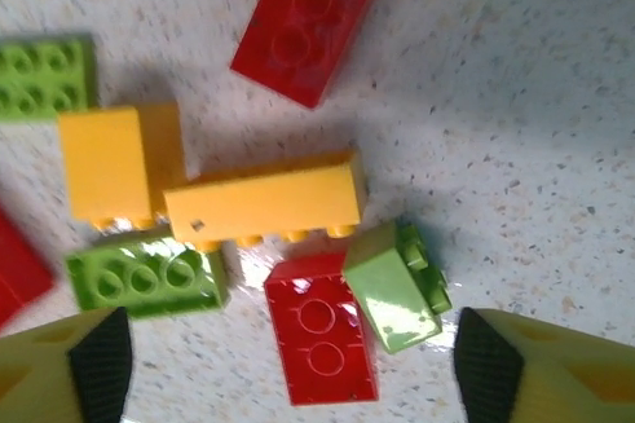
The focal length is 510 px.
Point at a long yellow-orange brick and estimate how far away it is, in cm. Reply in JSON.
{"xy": [264, 199], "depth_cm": 16.2}
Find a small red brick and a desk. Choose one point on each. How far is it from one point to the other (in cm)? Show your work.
Small red brick: at (320, 329), depth ≈ 17.4 cm
Desk: at (542, 25), depth ≈ 16.5 cm
Difference in the image plane ≈ 12.6 cm
Depth difference = 17.4 − 16.5 = 0.9 cm
Total distance = √(difference in the image plane² + depth difference²) = √(12.6² + 0.9²) = 12.6 cm
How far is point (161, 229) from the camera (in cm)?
20.6
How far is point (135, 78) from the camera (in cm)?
20.0
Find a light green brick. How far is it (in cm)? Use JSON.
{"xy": [393, 283], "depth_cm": 15.6}
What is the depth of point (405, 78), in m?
0.177
